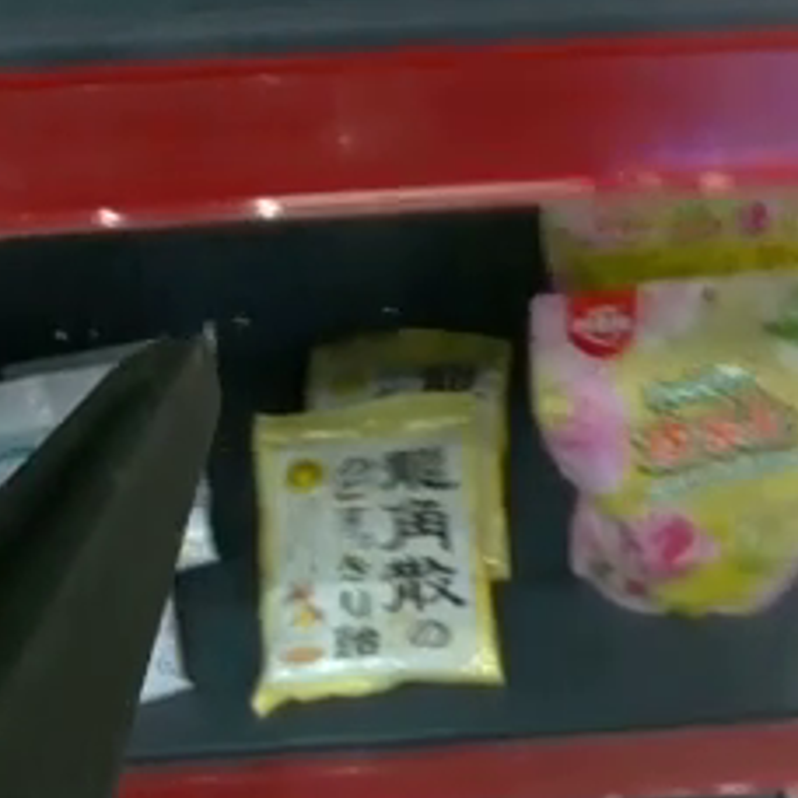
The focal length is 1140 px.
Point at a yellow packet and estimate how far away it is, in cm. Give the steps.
Pixel: (376, 617)
Edge pixels: (354, 409), (378, 691)
Span in the image = √((378 - 354)² + (691 - 409)²) = 283 px
Physical span ≈ 17.4 cm
Distance from the camera = focal length × physical span / span in the image = 1140 × 17.4 / 283 = 70.1 cm
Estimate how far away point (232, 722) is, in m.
0.633
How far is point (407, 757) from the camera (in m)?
0.639
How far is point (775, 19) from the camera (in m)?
0.295
